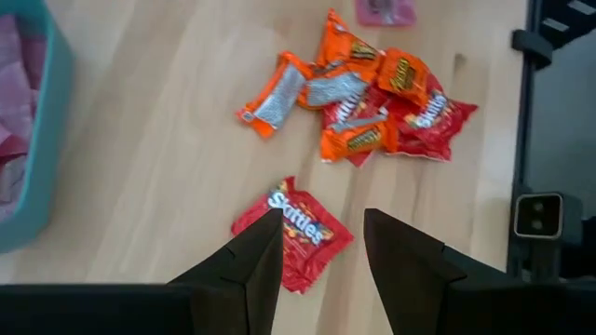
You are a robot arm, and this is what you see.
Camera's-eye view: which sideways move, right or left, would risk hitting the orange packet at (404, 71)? Right
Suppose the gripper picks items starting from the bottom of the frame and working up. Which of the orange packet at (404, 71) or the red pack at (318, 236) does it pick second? The orange packet
